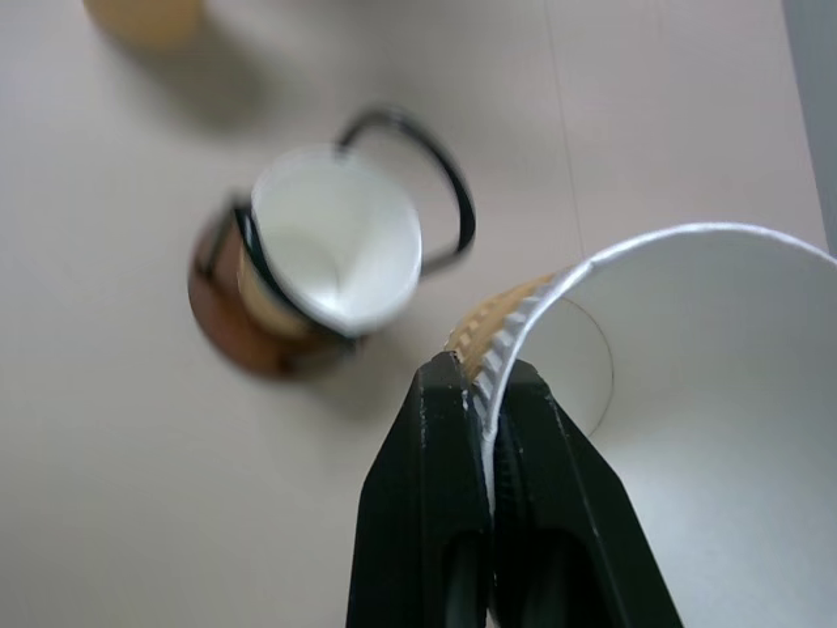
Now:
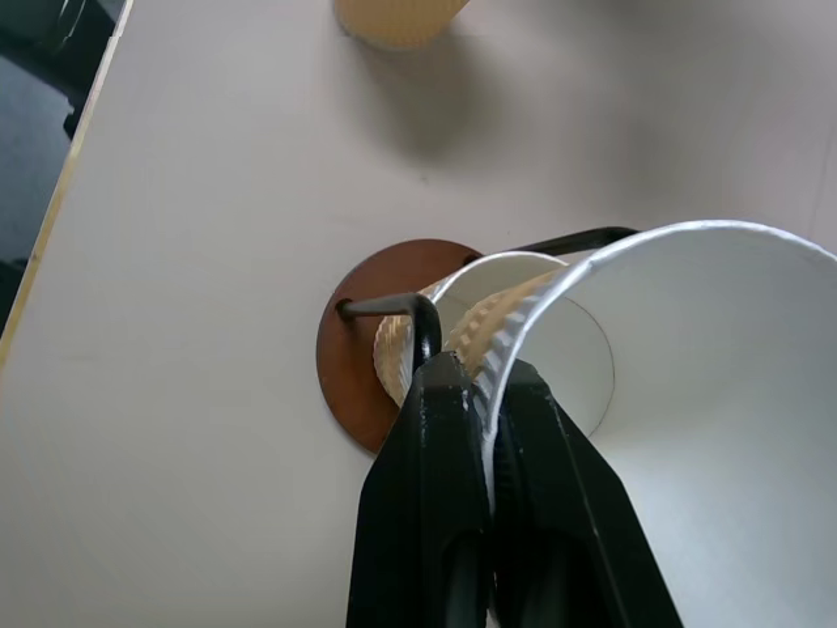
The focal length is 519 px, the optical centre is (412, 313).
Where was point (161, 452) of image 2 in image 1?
[80, 448]
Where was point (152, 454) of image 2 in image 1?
[73, 453]
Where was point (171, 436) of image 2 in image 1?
[85, 432]
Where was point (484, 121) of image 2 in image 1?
[261, 94]
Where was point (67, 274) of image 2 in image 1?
out of view
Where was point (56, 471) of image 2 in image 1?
out of view
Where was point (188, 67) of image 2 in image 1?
out of view
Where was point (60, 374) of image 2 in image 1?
out of view
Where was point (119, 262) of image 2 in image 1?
out of view
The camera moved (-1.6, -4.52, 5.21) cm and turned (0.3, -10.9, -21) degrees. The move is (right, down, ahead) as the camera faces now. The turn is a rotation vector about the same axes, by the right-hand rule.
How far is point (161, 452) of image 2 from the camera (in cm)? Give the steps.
Match in image 1: (80, 448)
Lens distortion: small
Corrected for the turn = (80, 448) rotated by (-0.3, 10.9, 21) degrees = (180, 339)
Shift in y = 339 - 452 = -113 px
Pixels from centre = 339 - 313 = 26 px
Depth = (focal length * move down - pixels from centre * move ahead) / shift = (519 * (-4.52) - 26 * 5.21) / (-113) = (-2345.88 - 135.46) / (-113) = -2481.34 / (-113) = 22.0 cm
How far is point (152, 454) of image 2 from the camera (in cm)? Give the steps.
Match in image 1: (73, 453)
Lens distortion: small
Corrected for the turn = (73, 453) rotated by (-0.3, 10.9, 21) degrees = (174, 341)
Shift in y = 341 - 454 = -113 px
Pixels from centre = 341 - 313 = 28 px
Depth = (focal length * move down - pixels from centre * move ahead) / shift = (519 * (-4.52) - 28 * 5.21) / (-113) = (-2345.88 - 145.88) / (-113) = -2491.76 / (-113) = 22.1 cm
